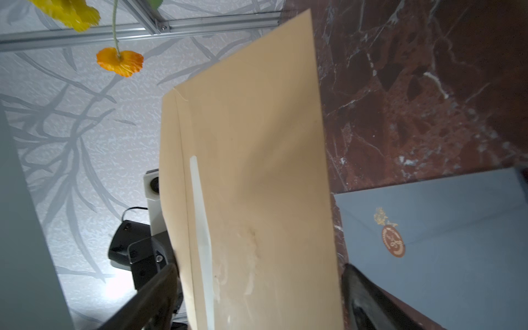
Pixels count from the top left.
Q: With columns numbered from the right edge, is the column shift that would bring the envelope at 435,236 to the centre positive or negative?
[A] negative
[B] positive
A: B
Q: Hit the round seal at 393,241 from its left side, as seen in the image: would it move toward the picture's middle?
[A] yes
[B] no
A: B
